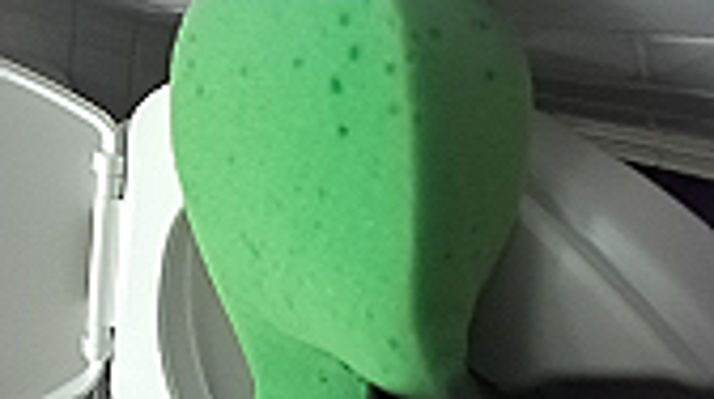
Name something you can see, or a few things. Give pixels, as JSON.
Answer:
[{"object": "sponge", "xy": [350, 201]}]

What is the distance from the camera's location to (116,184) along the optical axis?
347 millimetres

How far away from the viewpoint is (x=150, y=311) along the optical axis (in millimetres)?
334

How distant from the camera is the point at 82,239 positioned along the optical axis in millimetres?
362

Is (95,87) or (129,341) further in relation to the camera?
(95,87)

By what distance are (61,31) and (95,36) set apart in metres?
0.04

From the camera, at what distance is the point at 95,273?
0.35 metres

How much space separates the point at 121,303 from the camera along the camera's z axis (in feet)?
1.17

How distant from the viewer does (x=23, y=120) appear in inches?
13.70

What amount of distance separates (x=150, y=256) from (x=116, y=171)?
0.09m

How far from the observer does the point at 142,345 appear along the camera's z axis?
340mm

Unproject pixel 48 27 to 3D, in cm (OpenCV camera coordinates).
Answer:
(-37.6, -22.1, 46.4)

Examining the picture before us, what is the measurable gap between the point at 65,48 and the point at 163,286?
37.2cm

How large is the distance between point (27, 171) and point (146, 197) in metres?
0.14

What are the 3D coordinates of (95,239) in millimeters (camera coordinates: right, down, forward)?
(-239, 35, 352)

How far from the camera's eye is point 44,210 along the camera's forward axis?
1.156 feet

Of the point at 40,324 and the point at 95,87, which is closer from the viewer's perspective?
the point at 40,324
